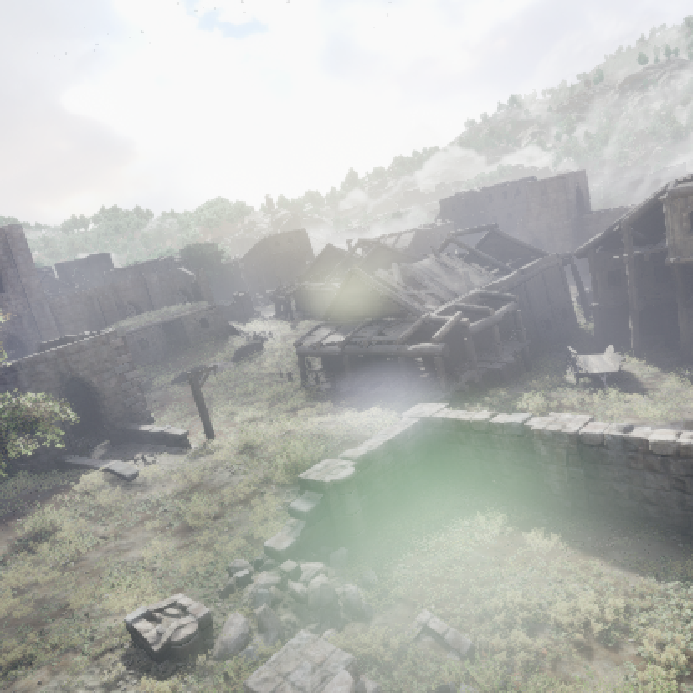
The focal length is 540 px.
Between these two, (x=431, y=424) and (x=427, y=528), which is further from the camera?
(x=431, y=424)

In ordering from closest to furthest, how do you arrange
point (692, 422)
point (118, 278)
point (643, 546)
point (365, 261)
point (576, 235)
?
point (643, 546) < point (692, 422) < point (365, 261) < point (576, 235) < point (118, 278)

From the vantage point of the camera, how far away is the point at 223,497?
61.5 feet

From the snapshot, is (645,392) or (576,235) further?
(576,235)

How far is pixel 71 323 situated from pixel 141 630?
38806mm

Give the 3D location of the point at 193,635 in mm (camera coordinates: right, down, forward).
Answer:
(-3233, 6132, 11566)

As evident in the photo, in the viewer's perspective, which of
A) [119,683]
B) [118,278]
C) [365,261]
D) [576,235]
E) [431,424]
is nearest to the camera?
[119,683]

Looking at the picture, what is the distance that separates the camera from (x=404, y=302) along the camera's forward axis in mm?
28914

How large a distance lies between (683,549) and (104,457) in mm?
22635

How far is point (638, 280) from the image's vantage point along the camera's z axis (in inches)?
1133

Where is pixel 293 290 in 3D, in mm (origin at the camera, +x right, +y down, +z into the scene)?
(-5157, -5595, 53481)

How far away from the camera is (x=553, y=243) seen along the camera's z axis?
5608 cm

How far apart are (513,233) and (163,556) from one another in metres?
62.6

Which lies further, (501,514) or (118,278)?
(118,278)

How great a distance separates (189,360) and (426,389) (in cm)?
2166

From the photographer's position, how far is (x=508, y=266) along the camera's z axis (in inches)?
1339

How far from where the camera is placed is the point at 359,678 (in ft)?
27.5

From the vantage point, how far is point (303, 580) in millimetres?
12958

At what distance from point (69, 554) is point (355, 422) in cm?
1160

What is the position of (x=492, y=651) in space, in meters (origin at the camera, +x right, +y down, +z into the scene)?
(2.88, 5.97, 10.44)

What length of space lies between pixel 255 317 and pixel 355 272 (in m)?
30.1

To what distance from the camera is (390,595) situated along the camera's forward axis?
12.5 m

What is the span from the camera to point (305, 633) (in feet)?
29.9
